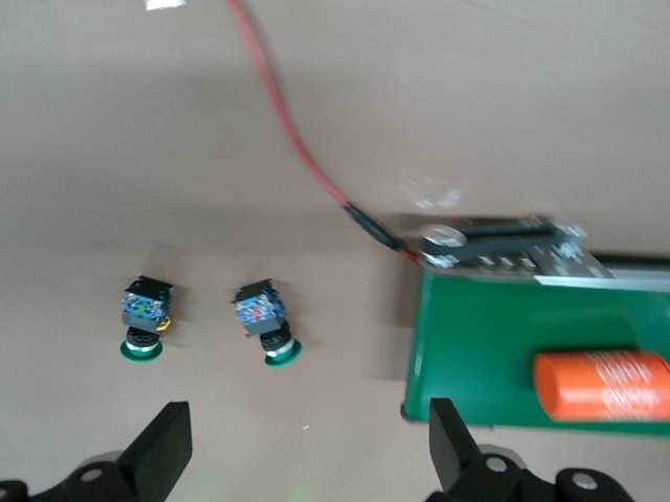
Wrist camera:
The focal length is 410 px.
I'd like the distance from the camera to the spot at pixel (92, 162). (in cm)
33.4 centimeters.
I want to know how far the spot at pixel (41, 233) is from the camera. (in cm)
36.9 centimeters.
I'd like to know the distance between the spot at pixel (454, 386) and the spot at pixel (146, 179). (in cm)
31.1 centimeters.
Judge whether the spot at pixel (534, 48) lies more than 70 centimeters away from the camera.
No.
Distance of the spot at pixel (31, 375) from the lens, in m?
0.456 meters.
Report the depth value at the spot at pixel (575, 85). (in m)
0.286 meters.
